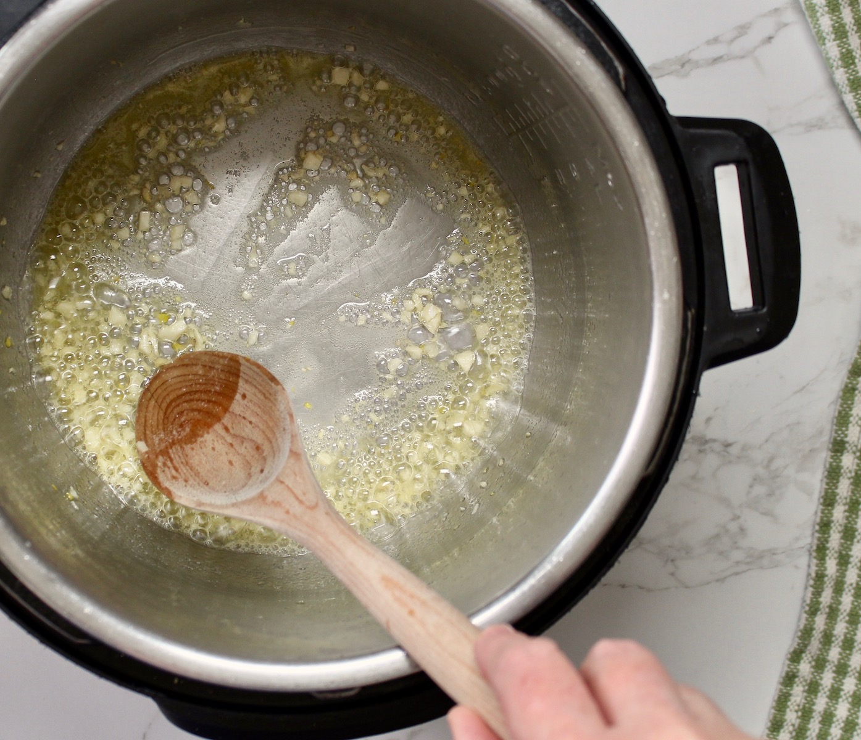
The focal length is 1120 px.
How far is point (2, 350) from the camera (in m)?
0.493
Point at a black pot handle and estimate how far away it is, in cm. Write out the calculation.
Pixel: (758, 237)
Endpoints: (731, 119), (757, 352)
Apparent span = sqrt((757 - 731)^2 + (352 - 119)^2) = 234 px
True span ≈ 8.8 cm
Depth = focal length * true span / apparent span = 1120 * 8.8 / 234 = 42.1 cm
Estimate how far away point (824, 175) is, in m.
0.535
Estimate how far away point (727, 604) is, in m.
0.536
